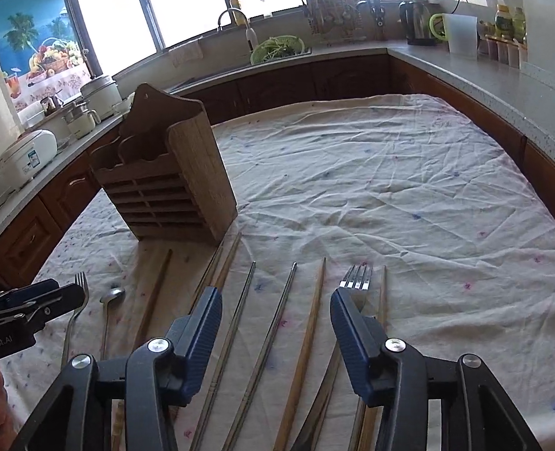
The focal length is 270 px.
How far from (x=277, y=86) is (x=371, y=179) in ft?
3.35

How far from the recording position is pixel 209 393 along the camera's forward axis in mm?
172

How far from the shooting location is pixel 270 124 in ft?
1.69

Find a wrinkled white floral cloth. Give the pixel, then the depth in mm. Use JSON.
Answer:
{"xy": [402, 193], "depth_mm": 286}

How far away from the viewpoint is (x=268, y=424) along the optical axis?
147 millimetres

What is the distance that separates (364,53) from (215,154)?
1070 millimetres

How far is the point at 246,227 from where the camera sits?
1.018ft

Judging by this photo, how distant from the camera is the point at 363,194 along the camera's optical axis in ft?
0.99

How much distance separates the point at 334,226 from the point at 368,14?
1.51 meters

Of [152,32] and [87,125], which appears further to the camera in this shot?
[152,32]

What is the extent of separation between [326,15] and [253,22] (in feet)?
1.60

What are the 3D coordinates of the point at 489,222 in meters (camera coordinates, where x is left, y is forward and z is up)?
(-0.215, 0.217, 0.003)

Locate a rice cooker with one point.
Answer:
(29, 158)

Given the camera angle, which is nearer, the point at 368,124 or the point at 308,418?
the point at 308,418

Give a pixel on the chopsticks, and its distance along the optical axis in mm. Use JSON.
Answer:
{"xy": [273, 326], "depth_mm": 207}

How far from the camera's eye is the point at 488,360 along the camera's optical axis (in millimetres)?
131

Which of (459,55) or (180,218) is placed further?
(459,55)

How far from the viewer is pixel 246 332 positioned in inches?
8.17

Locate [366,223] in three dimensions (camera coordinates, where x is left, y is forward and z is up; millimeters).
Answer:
(-90, 266, 2)

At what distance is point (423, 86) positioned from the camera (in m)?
0.68
